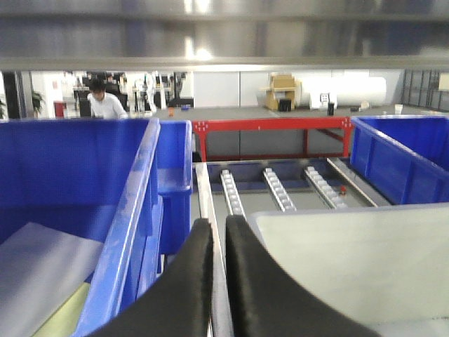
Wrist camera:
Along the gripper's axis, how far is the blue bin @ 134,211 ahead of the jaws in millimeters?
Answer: roughly 164 millimeters
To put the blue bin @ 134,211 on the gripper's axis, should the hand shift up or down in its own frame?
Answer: down
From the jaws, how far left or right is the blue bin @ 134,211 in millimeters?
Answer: 69 millimeters left
